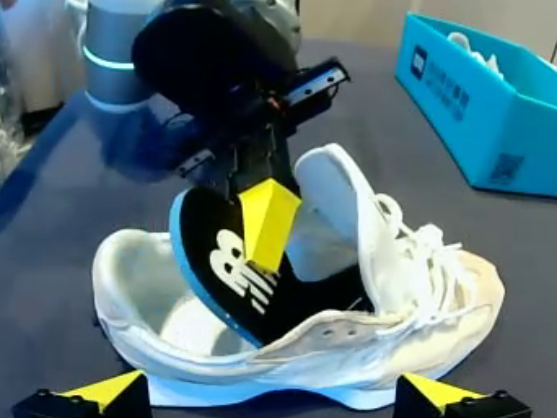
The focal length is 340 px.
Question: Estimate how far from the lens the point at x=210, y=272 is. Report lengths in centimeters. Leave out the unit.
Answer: 13

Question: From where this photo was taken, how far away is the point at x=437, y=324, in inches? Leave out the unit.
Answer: 7

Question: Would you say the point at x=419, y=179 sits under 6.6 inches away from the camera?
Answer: no

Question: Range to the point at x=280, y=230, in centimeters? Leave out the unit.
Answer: 16

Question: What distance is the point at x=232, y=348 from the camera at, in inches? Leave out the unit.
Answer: 8

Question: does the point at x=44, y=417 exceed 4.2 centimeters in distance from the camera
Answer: yes

